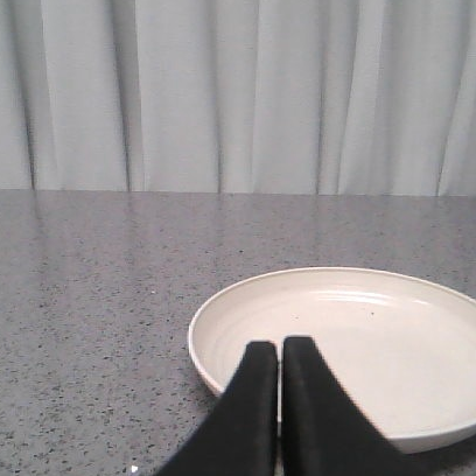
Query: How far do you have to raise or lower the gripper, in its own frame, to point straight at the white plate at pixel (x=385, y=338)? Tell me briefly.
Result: It's 0.133 meters down in the gripper's frame.
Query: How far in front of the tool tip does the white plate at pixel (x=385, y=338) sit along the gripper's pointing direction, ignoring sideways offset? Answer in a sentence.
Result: Depth-wise, along the approach, the white plate at pixel (x=385, y=338) lies in front of the fingers by 0.226 meters.
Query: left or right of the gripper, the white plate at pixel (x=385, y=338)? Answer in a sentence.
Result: Horizontally, the white plate at pixel (x=385, y=338) is offset from the gripper to the right.
